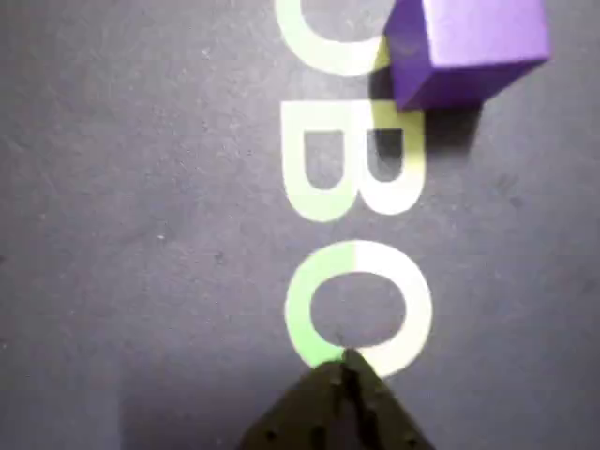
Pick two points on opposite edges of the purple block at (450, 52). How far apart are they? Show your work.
Actual size ~ 3.1 cm
Opposite edges: (389, 55), (549, 48)
Size in the image = sqrt((549 - 389)**2 + (55 - 48)**2) = 160 px
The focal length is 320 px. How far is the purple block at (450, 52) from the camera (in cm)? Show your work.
Distance = focal length * actual size / size in the image = 320 * 3.1 / 160 = 6.2 cm
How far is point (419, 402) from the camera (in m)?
0.084
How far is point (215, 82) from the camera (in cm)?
7.8
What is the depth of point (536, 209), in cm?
8.1
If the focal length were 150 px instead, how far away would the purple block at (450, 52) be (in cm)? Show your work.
Distance = focal length * actual size / size in the image = 150 * 3.1 / 160 = 2.9 cm
